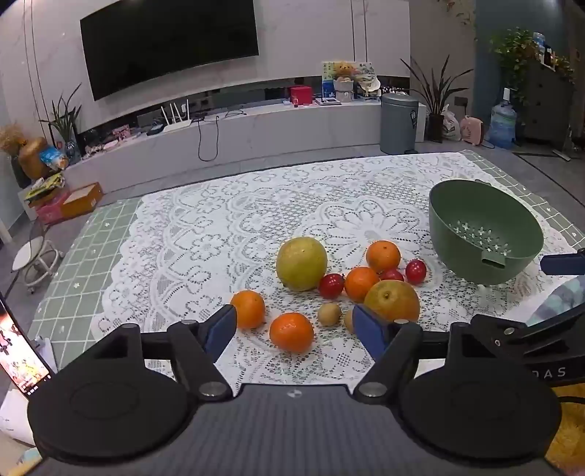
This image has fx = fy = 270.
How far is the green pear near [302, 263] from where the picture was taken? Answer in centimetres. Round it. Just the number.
33
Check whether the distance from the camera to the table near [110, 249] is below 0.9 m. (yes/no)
Yes
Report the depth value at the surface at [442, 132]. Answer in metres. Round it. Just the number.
1.91
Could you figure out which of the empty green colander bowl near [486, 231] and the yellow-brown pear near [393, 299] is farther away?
empty green colander bowl
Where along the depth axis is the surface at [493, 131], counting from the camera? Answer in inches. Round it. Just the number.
74
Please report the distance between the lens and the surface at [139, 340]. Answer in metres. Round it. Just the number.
0.08
